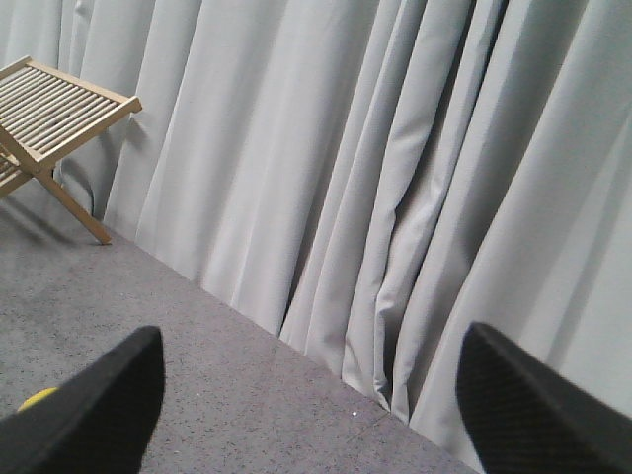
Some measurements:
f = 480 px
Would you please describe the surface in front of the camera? It is a flat, grey, speckled surface.
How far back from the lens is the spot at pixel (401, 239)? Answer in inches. about 23.7 inches
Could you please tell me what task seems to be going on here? No particular task is clear from this view.
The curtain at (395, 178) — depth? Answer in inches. about 24.0 inches
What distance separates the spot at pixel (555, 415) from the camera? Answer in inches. about 3.0 inches
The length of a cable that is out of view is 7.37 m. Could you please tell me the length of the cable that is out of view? The cable is 7.37 m long.
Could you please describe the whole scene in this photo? Pale grey curtains hang in folds behind a speckled grey surface, and the view is tilted. A slatted wooden rack stands at the upper left, and part of a yellow object shows near the lower left. Two dark, blurry gripper fingers reach in from the bottom edge.
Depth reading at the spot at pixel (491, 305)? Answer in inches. about 22.2 inches
